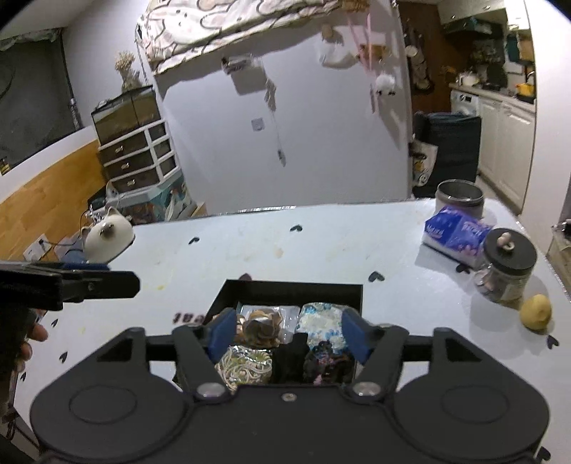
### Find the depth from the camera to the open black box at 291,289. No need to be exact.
36 centimeters.

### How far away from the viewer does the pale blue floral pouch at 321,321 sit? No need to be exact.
32 centimeters.

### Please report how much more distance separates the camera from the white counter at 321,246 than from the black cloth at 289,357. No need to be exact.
25 centimeters.

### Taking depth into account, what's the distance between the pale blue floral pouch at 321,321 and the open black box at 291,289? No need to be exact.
7 centimeters.

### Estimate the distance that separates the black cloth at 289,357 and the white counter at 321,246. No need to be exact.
28 centimeters.

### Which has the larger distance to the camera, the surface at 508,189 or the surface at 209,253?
The surface at 508,189.

